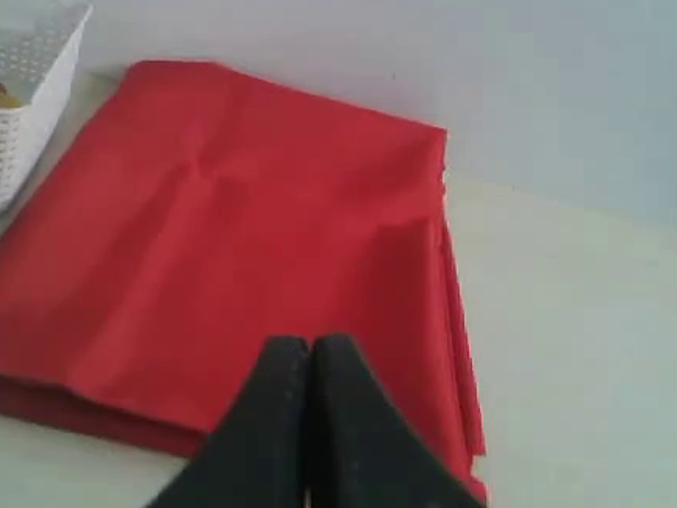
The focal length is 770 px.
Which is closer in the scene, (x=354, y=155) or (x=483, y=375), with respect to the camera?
(x=483, y=375)

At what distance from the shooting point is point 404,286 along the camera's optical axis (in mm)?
540

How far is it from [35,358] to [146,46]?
1.238ft

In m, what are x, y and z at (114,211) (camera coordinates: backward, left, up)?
(-0.518, 0.152, 0.029)

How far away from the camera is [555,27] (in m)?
0.65

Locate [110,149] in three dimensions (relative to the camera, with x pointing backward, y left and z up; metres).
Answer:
(-0.569, 0.172, 0.078)

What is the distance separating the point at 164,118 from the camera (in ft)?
2.05

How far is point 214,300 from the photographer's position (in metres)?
0.48

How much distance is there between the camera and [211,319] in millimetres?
473

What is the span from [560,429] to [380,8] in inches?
14.33

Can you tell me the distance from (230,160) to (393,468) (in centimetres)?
55.0

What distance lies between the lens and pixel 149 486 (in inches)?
15.06

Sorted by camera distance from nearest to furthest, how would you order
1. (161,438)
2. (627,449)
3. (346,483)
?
(346,483) < (161,438) < (627,449)

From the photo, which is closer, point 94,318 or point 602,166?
point 94,318

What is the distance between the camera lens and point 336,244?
0.57m

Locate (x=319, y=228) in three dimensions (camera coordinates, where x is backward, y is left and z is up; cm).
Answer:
(-58.2, 1.4, 1.9)

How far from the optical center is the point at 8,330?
1.342ft

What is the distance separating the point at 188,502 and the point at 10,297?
39.4cm

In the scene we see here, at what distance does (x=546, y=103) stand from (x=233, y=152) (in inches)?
11.26

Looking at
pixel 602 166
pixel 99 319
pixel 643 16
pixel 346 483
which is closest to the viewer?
pixel 346 483

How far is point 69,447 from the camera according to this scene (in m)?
0.39

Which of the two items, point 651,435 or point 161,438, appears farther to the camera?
point 651,435

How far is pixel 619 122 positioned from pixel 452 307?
274 mm
